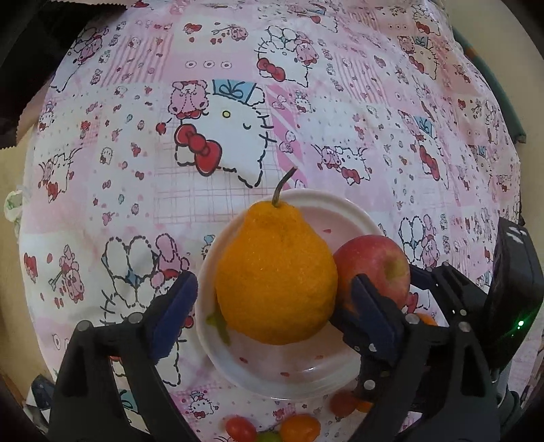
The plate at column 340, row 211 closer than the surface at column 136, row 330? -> No.
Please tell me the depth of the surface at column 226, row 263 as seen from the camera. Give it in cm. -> 12.5 cm.
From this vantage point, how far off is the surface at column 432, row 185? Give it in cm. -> 25.5 cm.
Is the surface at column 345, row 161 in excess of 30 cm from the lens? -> No.
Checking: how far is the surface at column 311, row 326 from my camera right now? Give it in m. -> 0.113 m.
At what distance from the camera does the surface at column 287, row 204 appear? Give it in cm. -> 13.1 cm.
